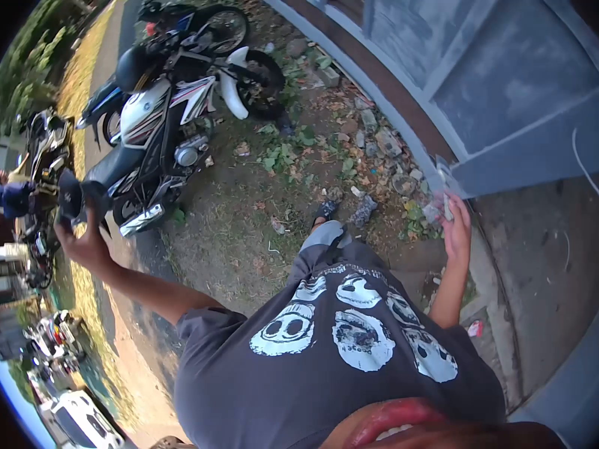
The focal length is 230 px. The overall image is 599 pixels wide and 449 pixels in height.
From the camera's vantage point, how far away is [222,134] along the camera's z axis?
163.4 centimetres

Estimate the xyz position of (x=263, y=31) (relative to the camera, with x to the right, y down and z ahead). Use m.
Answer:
(-0.373, -1.785, 1.562)

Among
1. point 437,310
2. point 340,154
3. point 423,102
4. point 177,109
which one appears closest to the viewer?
point 437,310

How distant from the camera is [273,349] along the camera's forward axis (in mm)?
228

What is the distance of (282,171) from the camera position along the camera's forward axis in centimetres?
158.4

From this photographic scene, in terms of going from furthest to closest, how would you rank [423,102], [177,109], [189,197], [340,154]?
[189,197]
[340,154]
[177,109]
[423,102]

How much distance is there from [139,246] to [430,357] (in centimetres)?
224.5

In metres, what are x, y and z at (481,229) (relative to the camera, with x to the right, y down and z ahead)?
(1.299, 0.037, 1.269)

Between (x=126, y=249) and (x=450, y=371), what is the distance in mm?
2351

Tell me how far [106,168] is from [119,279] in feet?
3.450

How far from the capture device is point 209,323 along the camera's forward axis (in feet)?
1.000

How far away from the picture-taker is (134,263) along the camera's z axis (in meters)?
1.722

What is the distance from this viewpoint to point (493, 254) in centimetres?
125.7

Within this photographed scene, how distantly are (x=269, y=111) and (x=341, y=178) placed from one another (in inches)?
28.92

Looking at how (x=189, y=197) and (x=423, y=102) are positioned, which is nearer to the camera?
(x=423, y=102)

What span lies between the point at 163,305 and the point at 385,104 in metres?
1.465

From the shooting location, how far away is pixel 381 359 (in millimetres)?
222

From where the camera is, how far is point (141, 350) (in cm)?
174.5

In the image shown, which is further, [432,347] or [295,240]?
[295,240]

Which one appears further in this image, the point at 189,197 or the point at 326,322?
the point at 189,197

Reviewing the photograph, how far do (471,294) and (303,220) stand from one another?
1.403m

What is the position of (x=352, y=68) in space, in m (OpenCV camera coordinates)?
(0.335, -1.052, 1.259)

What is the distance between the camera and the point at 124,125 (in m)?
0.893
